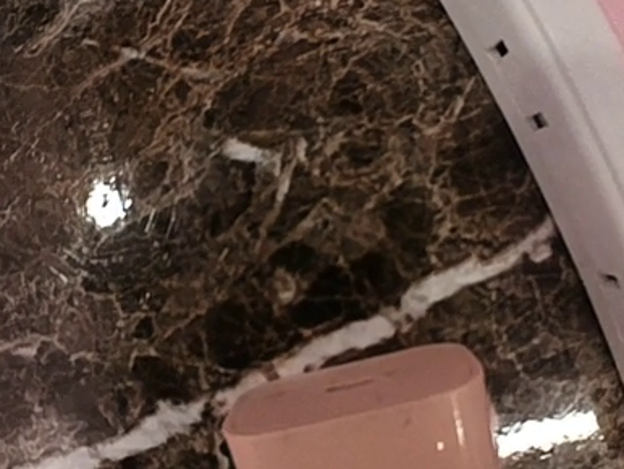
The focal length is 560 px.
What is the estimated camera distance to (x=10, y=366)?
107mm

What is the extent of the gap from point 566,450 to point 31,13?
0.481 feet

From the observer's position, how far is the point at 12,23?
103mm

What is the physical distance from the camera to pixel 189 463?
0.106 m

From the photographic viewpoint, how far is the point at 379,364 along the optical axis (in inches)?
3.80

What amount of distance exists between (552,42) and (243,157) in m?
0.058

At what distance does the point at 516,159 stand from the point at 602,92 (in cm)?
3.2

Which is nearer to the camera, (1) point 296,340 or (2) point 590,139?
(2) point 590,139

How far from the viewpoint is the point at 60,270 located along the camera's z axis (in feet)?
0.345

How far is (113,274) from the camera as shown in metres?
0.105

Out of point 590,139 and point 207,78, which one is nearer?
point 590,139

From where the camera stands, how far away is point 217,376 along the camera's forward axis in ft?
0.343

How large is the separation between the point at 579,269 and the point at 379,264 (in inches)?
1.48

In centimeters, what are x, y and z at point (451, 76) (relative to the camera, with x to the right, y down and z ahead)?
(2.6, -3.0, 9.9)

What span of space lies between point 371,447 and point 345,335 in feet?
0.094

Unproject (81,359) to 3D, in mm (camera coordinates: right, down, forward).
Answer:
(-48, 25, 106)

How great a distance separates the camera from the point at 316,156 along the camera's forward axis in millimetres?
101

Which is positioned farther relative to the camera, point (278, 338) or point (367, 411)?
point (278, 338)

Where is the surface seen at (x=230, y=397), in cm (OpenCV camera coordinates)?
(-1.6, 3.1, 10.5)

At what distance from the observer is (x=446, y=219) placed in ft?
0.330

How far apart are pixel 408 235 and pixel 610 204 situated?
0.039 meters
